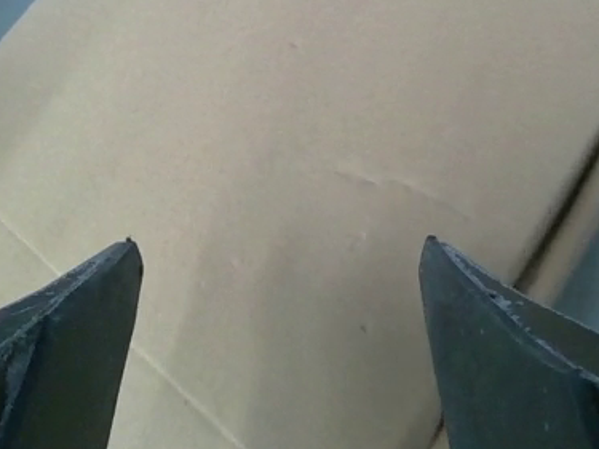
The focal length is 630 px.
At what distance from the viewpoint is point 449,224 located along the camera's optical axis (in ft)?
0.582

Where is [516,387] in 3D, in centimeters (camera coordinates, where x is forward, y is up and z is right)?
(9.1, -2.3, 3.1)

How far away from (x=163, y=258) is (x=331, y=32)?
0.097 meters

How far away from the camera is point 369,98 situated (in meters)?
0.202

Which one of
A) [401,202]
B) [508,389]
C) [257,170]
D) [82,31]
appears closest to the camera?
[508,389]

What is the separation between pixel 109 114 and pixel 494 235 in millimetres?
153

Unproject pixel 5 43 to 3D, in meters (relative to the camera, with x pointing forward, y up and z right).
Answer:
(0.286, 0.085, -0.138)

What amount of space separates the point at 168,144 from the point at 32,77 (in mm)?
90

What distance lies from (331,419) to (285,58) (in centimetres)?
12.3

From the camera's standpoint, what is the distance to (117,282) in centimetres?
13.0

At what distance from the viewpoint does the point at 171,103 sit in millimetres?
233

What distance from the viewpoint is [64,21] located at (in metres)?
0.275

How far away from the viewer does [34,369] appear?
89 millimetres

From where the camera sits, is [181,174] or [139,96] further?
[139,96]

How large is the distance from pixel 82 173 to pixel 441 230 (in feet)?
0.451

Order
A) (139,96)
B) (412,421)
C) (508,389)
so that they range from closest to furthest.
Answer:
(508,389) → (412,421) → (139,96)

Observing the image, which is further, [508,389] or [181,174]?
[181,174]

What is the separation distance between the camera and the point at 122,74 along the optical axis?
0.248m

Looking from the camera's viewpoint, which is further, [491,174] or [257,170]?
[257,170]

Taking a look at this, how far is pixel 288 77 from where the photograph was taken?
0.217m

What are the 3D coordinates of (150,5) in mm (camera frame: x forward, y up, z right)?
(258, 93, -63)

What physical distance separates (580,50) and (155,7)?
6.58 inches

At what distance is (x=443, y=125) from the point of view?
19.0cm
